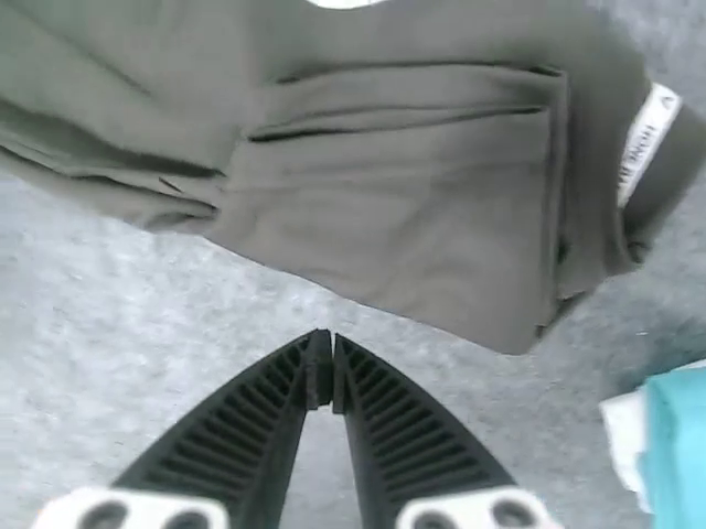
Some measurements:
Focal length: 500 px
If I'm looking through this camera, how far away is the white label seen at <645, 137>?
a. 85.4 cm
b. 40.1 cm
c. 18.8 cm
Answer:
c
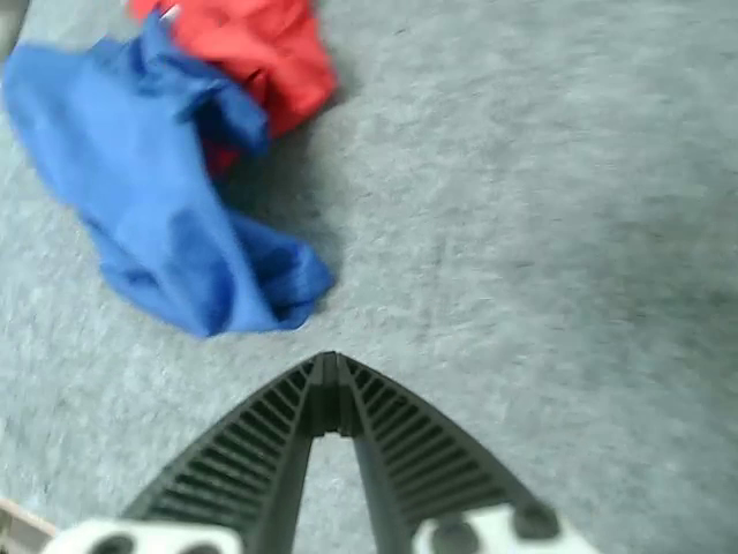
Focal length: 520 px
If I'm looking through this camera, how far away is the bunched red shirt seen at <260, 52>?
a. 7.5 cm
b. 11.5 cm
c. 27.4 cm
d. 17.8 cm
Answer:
c
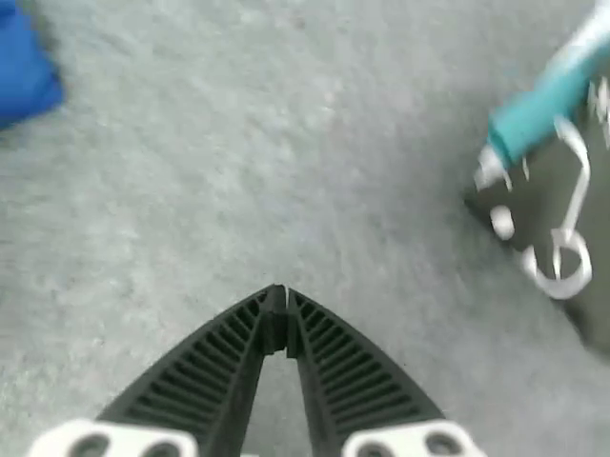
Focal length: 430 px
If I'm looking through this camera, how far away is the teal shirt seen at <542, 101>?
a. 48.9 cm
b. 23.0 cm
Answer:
b
